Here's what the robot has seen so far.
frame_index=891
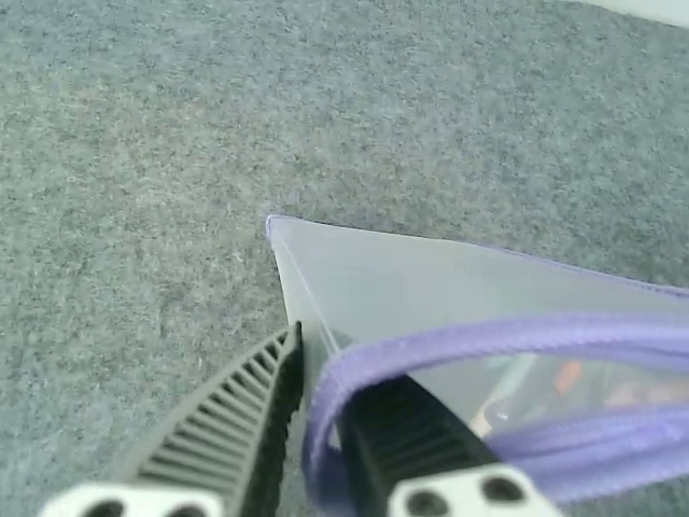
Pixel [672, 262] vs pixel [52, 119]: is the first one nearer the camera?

no

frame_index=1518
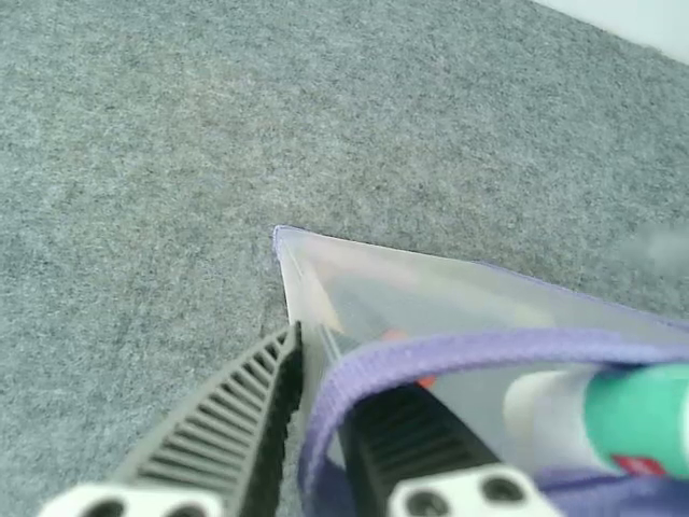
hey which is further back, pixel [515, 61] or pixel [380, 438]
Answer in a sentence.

Pixel [515, 61] is more distant.

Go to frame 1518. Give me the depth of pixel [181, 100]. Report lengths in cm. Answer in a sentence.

I'd say 31.4 cm.

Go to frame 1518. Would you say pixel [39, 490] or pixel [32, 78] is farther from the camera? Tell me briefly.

pixel [32, 78]

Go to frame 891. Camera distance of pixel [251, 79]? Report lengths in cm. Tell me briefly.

Somewhere near 35.1 cm.

